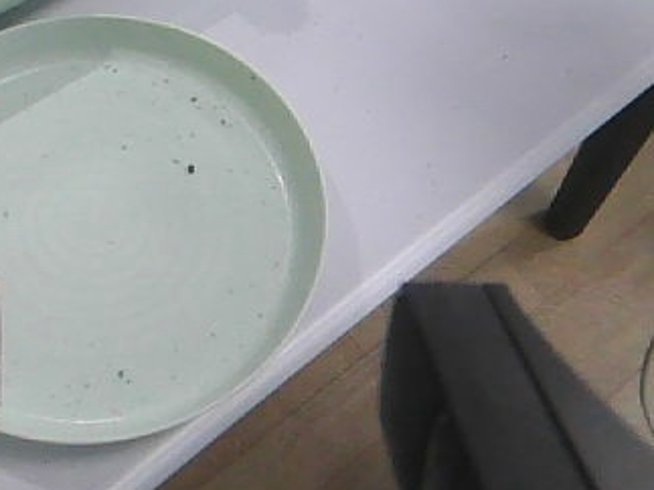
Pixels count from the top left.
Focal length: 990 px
Question: How far is the green plate at (90, 221) from where the picture was taken (inches)? Answer in a sentence.
Answer: The distance from the camera to the green plate at (90, 221) is 15.6 inches.

Question: Looking at this photo, what's the depth of the spot at (248, 207) (inches)? Answer in a sentence.
Answer: The picture puts the spot at (248, 207) at a depth of 16.1 inches.

Question: Order the spot at (549, 118) and the spot at (357, 381) by distance to the camera: which is closest? Answer in a sentence.
Answer: In this photo, of the spot at (549, 118) and the spot at (357, 381), the one closer to the camera is the spot at (549, 118).

